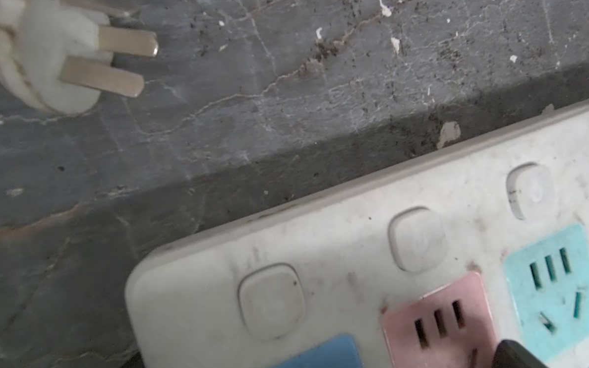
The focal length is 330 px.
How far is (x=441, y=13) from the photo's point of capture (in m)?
0.13

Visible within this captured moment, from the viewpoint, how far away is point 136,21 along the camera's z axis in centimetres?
10.9

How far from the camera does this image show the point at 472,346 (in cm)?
9.0

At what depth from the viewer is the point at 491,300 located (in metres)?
0.09

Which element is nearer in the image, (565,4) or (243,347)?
(243,347)

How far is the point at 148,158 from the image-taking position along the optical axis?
10.9 cm

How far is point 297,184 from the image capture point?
0.12 meters

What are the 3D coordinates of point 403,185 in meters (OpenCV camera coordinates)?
(0.030, 0.000, 0.089)

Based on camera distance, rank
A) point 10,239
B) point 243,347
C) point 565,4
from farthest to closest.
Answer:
point 565,4 > point 10,239 > point 243,347

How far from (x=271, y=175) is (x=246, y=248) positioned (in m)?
0.04

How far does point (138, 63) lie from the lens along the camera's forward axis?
0.358 ft

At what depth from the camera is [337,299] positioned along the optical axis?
3.33 inches

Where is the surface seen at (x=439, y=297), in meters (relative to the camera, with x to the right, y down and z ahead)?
(0.041, 0.029, 0.089)

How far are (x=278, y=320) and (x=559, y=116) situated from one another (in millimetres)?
106

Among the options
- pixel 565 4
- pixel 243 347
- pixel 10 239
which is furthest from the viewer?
pixel 565 4

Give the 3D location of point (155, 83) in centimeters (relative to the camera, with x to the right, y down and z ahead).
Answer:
(-4.3, -3.0, 11.0)

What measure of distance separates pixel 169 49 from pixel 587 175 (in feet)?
0.47

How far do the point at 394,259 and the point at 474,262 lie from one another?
0.085ft

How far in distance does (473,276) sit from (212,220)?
81 millimetres

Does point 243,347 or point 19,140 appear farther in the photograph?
point 19,140

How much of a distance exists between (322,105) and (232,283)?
0.214ft

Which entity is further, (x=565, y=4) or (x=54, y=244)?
(x=565, y=4)

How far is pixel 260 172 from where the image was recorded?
0.11m
